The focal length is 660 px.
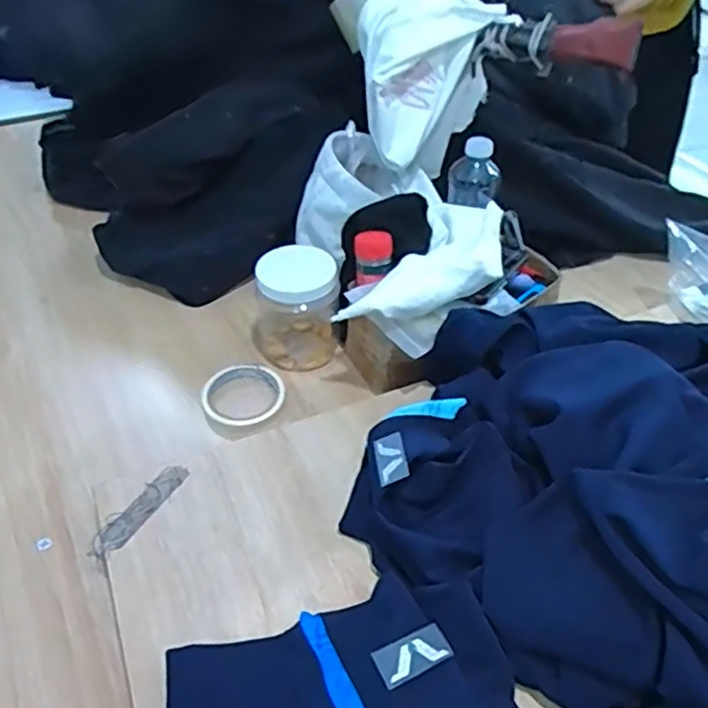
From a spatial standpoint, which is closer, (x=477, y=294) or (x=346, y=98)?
(x=477, y=294)

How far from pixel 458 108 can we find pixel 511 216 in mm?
165

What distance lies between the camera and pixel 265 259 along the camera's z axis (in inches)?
30.62

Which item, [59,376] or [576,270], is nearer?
[59,376]

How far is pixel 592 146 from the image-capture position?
3.650 ft

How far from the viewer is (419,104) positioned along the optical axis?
2.619 ft

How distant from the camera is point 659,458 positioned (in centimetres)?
52.9

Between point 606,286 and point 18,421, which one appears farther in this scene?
point 606,286

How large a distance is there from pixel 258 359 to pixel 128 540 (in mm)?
289

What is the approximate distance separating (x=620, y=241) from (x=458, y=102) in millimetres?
333

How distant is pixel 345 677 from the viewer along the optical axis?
0.49m

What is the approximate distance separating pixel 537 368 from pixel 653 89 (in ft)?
3.38

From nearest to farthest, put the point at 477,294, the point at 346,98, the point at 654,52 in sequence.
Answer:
the point at 477,294 < the point at 346,98 < the point at 654,52

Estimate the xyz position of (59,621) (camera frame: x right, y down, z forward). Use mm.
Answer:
(-251, 228, 564)

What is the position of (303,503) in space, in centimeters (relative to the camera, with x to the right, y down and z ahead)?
(-4.8, 14.1, 62.2)

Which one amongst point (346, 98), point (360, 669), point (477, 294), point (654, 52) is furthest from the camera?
point (654, 52)

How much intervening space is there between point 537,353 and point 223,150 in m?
0.53

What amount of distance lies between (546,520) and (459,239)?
367 mm

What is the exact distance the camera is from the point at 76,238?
960 millimetres

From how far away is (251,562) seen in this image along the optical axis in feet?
1.89

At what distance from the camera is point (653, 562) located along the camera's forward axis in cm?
46.0

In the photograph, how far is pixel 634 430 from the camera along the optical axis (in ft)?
1.77

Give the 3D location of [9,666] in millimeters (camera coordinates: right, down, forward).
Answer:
(-279, 254, 537)
